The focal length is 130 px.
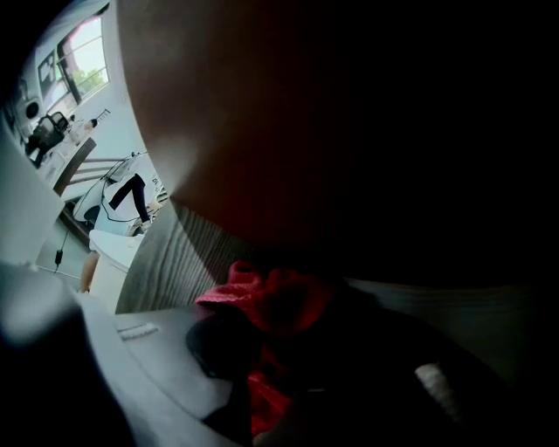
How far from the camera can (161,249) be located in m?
0.07

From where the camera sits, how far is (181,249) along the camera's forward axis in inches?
3.20

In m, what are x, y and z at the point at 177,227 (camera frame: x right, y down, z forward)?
(-0.073, 0.004, 0.081)

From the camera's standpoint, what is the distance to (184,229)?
0.08 meters

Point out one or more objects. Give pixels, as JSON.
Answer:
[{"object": "red cloth", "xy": [272, 298]}]

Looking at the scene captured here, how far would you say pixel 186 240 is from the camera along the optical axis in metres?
0.08

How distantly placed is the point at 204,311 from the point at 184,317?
0.040 ft

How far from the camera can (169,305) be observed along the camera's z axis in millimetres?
69

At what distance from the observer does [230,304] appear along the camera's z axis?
0.07 m

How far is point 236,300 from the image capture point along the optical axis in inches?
2.67

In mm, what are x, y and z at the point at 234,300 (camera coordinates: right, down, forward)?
(-26, 46, 68)

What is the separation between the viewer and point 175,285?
0.07 metres
